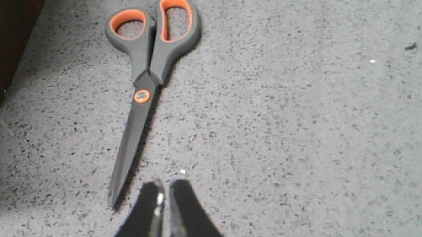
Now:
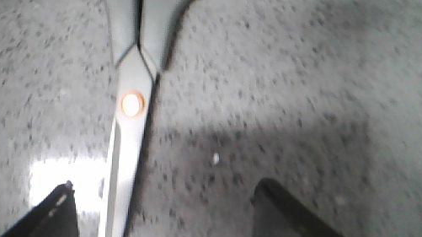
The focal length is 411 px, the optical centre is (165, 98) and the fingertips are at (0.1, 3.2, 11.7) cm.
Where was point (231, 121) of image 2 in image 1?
[207, 106]
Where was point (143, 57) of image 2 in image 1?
[151, 77]
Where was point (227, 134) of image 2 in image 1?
[204, 113]
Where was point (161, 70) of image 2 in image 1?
[162, 83]
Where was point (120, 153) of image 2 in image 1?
[133, 122]
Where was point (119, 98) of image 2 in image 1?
[134, 95]
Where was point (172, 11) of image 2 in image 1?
[169, 55]
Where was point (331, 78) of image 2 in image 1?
[268, 80]
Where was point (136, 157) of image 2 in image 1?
[143, 122]
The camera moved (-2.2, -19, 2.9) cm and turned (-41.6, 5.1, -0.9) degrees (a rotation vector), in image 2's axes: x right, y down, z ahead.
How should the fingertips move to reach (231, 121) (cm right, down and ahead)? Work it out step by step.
In image 1: (207, 106)
Lens distortion: small
With the camera's turn undone = (207, 106) rotated by (41.6, -5.1, 0.9) degrees = (178, -251)
Shift in y = -251 - 121 = -372 px
Pixels from centre = -251 - 98 = -349 px
Depth = (focal length × move down - pixels from centre × move ahead) / shift = (411 × (-19) - (-349) × 2.9) / (-372) = (-7809 - (-1012.1)) / (-372) = -6796.9 / (-372) = 18.3 cm
Right of the camera = (x - centre x) × depth / focal length = (231 - 165) × 18.3 / 411 = 2.9 cm
Down from the camera = (y - centre y) × depth / focal length = (121 - 98) × 18.3 / 411 = 1.0 cm
Offset = (right, down, depth) - fingertips = (2.9, 1.0, 18.3) - (0.1, 3.2, 11.7) = (2.8, -2.2, 6.6) cm
Between the fingers? no
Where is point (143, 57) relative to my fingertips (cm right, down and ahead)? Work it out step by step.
In image 1: (151, 77)
Lens distortion: small
With the camera's turn undone = (151, 77) rotated by (41.6, -5.1, 0.9) degrees = (103, -309)
Shift in y = -309 - 57 = -366 px
Pixels from centre = -309 - 98 = -407 px
Depth = (focal length × move down - pixels from centre × move ahead) / shift = (411 × (-19) - (-407) × 2.9) / (-366) = (-7809 - (-1180.3)) / (-366) = -6628.7 / (-366) = 18.1 cm
Right of the camera = (x - centre x) × depth / focal length = (143 - 165) × 18.1 / 411 = -1.0 cm
Down from the camera = (y - centre y) × depth / focal length = (57 - 98) × 18.1 / 411 = -1.8 cm
Offset = (right, down, depth) - fingertips = (-1.0, -1.8, 18.1) - (0.1, 3.2, 11.7) = (-1.1, -5.0, 6.4) cm
Between the fingers? no
